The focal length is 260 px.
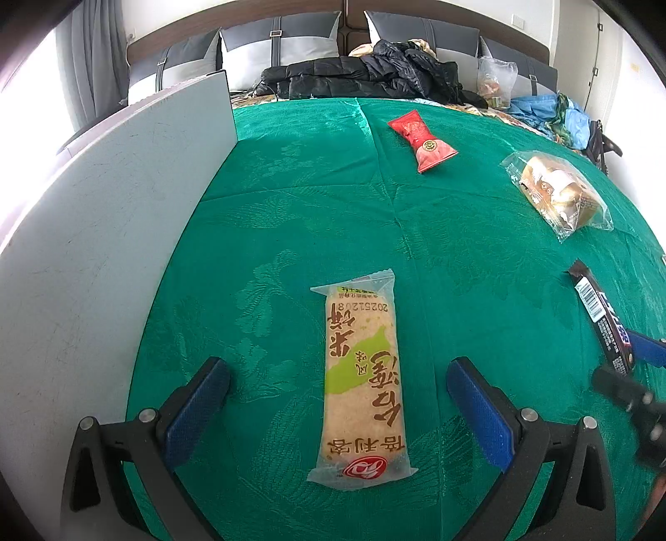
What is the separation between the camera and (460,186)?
20.0 centimetres

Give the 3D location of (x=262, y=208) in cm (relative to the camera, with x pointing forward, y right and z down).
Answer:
(17.8, -5.4, -5.7)

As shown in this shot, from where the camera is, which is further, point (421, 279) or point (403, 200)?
point (403, 200)

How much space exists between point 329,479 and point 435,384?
62 millimetres

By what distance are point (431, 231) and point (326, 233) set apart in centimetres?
7.1

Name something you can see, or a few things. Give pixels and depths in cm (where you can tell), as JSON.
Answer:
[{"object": "white board", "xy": [104, 233]}, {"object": "long rice-cracker packet", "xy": [362, 383], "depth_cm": 8.9}, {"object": "green cloth", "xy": [312, 187], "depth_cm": 19.1}, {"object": "red snack packet", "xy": [423, 140], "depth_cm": 21.0}, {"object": "wrapped bread", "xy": [556, 194]}, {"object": "black jacket", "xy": [366, 75], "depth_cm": 67.1}]

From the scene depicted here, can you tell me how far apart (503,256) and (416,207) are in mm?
74

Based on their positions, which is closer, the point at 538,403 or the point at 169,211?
the point at 538,403

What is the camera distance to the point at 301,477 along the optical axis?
82mm

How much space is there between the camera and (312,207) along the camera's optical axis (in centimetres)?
17.6

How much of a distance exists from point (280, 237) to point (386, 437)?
0.128m

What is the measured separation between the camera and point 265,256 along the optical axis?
0.489 feet

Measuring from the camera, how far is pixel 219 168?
0.731 ft

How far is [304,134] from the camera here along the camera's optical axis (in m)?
0.264

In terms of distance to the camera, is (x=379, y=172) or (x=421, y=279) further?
(x=379, y=172)

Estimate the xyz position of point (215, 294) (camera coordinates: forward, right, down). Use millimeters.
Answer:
(134, -68, 5)

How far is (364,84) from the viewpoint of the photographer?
2.172ft

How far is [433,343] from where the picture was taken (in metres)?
0.116
